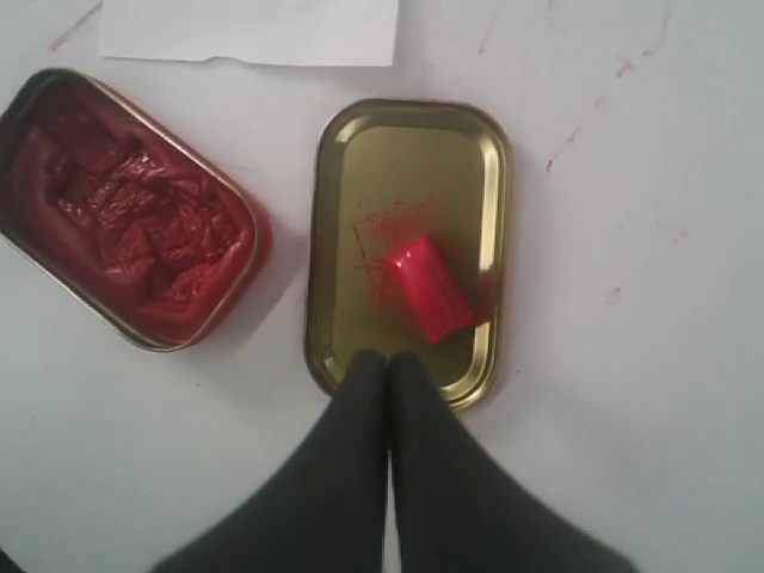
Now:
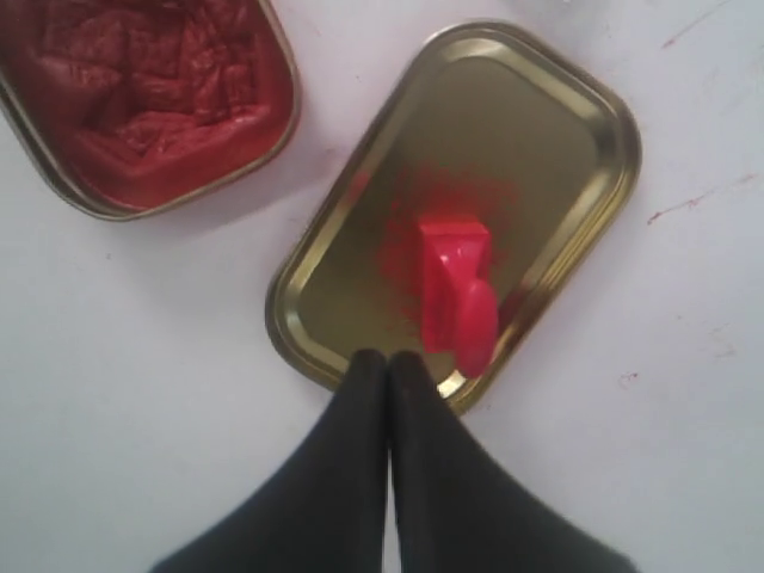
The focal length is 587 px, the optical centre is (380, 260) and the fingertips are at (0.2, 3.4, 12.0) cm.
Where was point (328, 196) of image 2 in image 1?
[310, 270]
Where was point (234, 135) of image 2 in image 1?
[233, 259]
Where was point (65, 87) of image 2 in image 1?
[124, 281]
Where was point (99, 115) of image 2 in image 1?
[151, 289]
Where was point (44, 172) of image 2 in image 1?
[131, 339]
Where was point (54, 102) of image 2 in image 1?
[121, 294]
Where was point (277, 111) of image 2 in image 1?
[250, 231]
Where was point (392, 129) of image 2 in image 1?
[331, 204]
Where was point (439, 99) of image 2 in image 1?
[351, 168]
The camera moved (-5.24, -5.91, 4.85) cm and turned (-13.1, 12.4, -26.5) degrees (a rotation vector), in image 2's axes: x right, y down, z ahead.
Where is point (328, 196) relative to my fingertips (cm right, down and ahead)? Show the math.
Same point in image 1: (310, 270)
Lens distortion: small
Without the rotation = (310, 270) rotated by (13.1, -12.4, 26.5) degrees = (211, 69)
Disparity in y = 69 - 196 = -127 px
Pixels from centre = 69 - 260 = -191 px
Depth = (focal length * move down - pixels from centre * move ahead) / disparity = (587 * (-5.91) - (-191) * 4.85) / (-127) = (-3469.17 - (-926.35)) / (-127) = -2542.82 / (-127) = 20.0 cm
Right of the camera = (x - centre x) * depth / focal length = (328 - 380) * 20.0 / 587 = -1.8 cm
Down from the camera = (y - centre y) * depth / focal length = (196 - 260) * 20.0 / 587 = -2.2 cm
Offset = (right, down, depth) - fingertips = (-1.8, -2.2, 20.0) - (0.2, 3.4, 12.0) = (-2.0, -5.6, 8.0) cm
Between the fingers? no
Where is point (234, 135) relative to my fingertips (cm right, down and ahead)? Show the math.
Same point in image 1: (233, 259)
Lens distortion: small
Without the rotation = (233, 259) rotated by (13.1, -12.4, 26.5) degrees = (134, 15)
Disparity in y = 15 - 135 = -120 px
Pixels from centre = 15 - 260 = -245 px
Depth = (focal length * move down - pixels from centre * move ahead) / disparity = (587 * (-5.91) - (-245) * 4.85) / (-120) = (-3469.17 - (-1188.25)) / (-120) = -2280.92 / (-120) = 19.0 cm
Right of the camera = (x - centre x) * depth / focal length = (234 - 380) * 19.0 / 587 = -4.7 cm
Down from the camera = (y - centre y) * depth / focal length = (135 - 260) * 19.0 / 587 = -4.0 cm
Offset = (right, down, depth) - fingertips = (-4.7, -4.0, 19.0) - (0.2, 3.4, 12.0) = (-4.9, -7.4, 7.0) cm
Between the fingers? no
